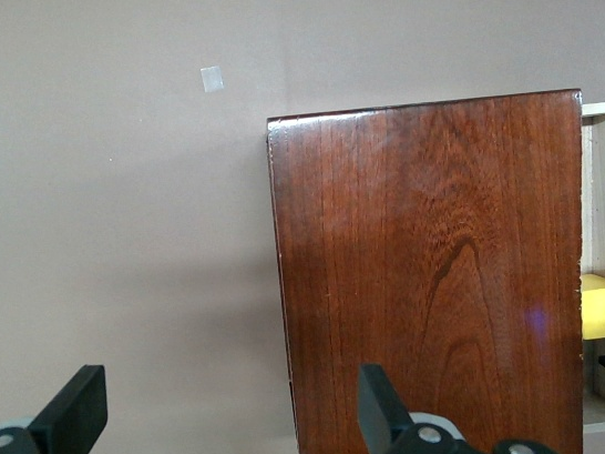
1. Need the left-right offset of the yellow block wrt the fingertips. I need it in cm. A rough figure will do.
Just about 34 cm to the right.
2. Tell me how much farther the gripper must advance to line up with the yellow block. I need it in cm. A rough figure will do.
I'd say 25 cm.
